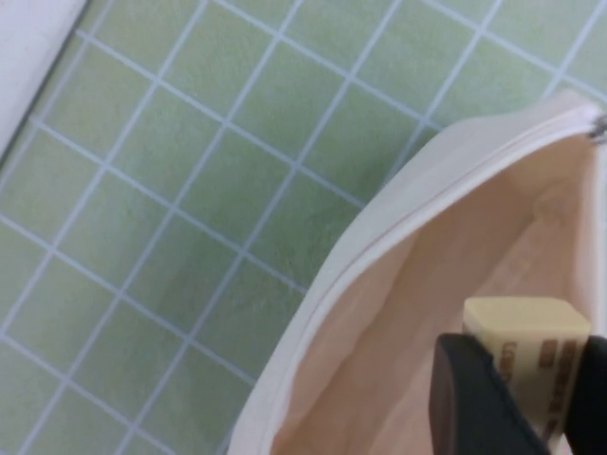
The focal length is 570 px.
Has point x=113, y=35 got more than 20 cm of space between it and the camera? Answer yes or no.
yes
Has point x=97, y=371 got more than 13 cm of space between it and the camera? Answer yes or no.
yes
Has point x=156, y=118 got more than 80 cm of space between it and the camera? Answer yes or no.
no
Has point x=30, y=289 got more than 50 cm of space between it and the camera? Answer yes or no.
no
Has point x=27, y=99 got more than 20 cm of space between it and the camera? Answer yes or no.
yes
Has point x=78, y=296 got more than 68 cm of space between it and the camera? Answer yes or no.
no
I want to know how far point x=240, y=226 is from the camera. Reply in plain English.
Point x=240, y=226 sits 29.5 cm from the camera.
